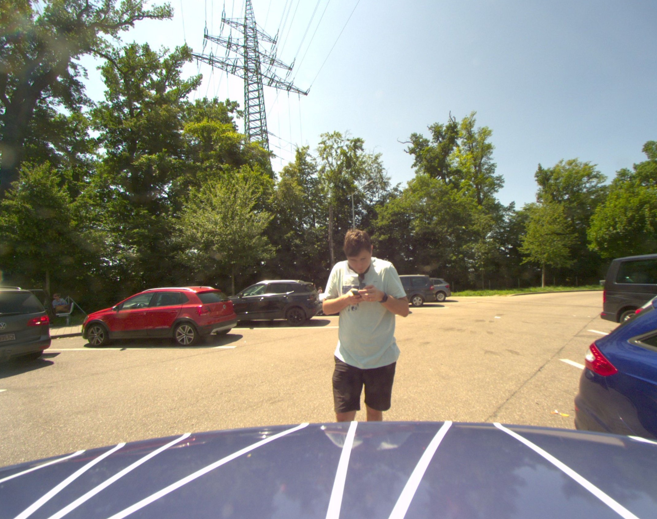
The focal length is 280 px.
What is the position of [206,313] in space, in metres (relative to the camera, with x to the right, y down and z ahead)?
(-2.97, 1.37, 7.17)

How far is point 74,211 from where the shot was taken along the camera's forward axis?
44.8 ft

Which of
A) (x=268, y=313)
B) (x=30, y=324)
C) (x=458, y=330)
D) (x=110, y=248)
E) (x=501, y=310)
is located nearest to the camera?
(x=30, y=324)

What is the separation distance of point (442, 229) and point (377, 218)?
6483mm

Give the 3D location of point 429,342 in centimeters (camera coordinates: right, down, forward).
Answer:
(264, 213, 680)

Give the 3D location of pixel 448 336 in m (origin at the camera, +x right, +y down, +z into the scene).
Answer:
(3.40, 2.15, 7.34)

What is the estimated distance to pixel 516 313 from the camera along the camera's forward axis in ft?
36.4

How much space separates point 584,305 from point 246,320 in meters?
16.0

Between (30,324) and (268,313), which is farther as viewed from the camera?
(268,313)

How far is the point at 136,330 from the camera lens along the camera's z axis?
7336 millimetres

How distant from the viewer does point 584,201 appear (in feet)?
118

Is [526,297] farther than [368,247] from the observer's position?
No

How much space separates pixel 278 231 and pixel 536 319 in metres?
21.7

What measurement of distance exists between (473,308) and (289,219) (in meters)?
17.5

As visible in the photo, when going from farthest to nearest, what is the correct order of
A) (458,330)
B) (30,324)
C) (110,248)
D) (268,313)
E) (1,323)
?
(110,248) > (268,313) > (458,330) > (30,324) > (1,323)

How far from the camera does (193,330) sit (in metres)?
6.97

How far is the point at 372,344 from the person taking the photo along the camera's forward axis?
181 centimetres

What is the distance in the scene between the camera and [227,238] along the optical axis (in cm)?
1686

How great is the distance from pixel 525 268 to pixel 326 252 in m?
27.0

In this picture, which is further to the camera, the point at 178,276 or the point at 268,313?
the point at 178,276

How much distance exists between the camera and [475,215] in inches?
1126

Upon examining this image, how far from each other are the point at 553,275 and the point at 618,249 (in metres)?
9.55

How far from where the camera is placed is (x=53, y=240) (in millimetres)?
12955
